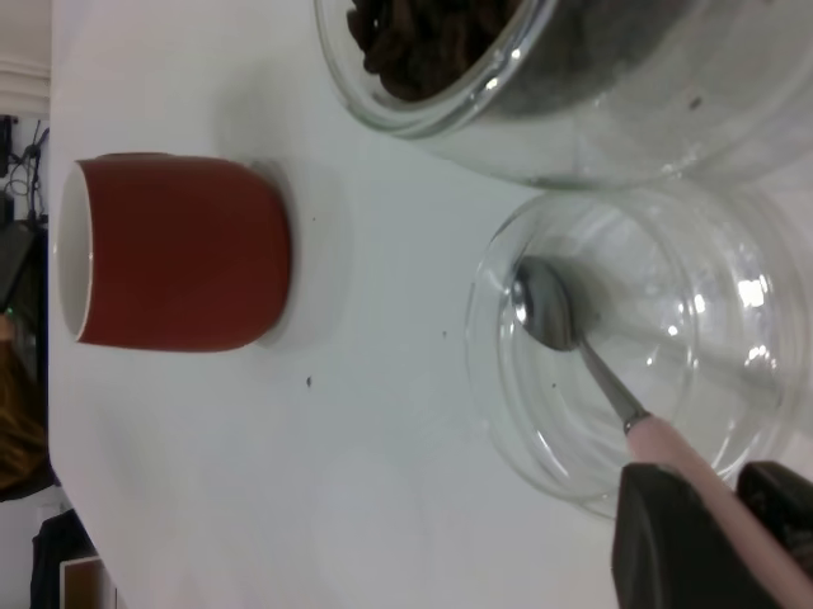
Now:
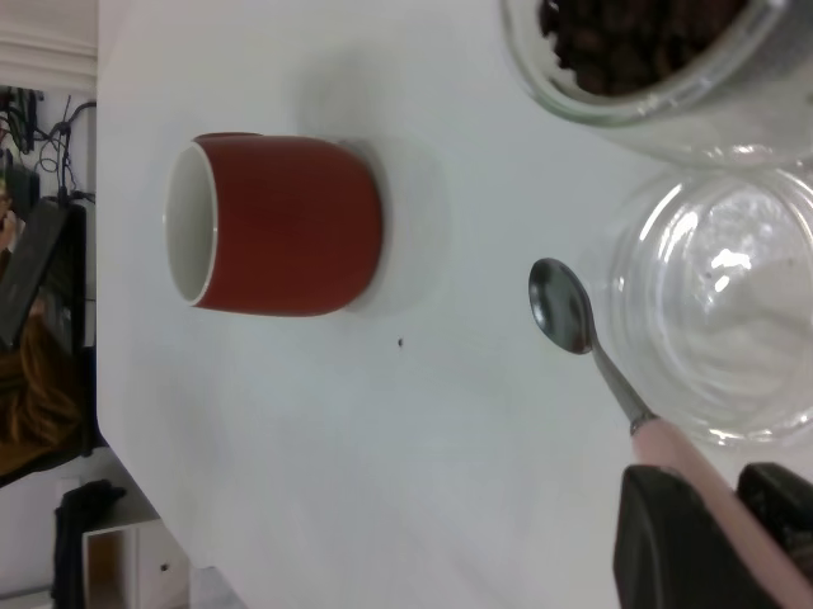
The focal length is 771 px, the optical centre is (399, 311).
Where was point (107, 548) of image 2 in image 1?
[85, 579]
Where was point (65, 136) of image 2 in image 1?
[34, 159]
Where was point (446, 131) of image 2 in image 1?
[348, 151]
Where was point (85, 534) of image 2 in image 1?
[63, 564]
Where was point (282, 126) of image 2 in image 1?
[203, 146]
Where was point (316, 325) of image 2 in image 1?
[232, 360]
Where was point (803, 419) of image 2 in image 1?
hidden
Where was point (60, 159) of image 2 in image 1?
[30, 182]
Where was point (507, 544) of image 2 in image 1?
out of view
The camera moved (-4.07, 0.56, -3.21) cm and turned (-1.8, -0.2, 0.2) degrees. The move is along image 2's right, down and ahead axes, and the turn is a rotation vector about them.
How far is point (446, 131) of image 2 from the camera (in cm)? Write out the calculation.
In image 1: (348, 151)
Lens distortion: small
Without the rotation = (348, 151) rotated by (1.8, 0.2, -0.2) degrees = (350, 126)
Disparity in x = 350 − 446 = -96 px
Pixels from centre = 350 − 399 = -49 px
Depth = (focal length × move right − pixels from centre × move ahead) ÷ disparity = (771 × (-4.07) − (-49) × (-3.21)) ÷ (-96) = (-3137.97 − 157.29) ÷ (-96) = -3295.26 ÷ (-96) = 34.3 cm
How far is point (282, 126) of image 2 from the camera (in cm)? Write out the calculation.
In image 1: (203, 146)
Lens distortion: small
Without the rotation = (203, 146) rotated by (1.8, 0.2, -0.2) degrees = (204, 121)
Disparity in x = 204 − 282 = -78 px
Pixels from centre = 204 − 399 = -195 px
Depth = (focal length × move right − pixels from centre × move ahead) ÷ disparity = (771 × (-4.07) − (-195) × (-3.21)) ÷ (-78) = (-3137.97 − 625.95) ÷ (-78) = -3763.92 ÷ (-78) = 48.3 cm
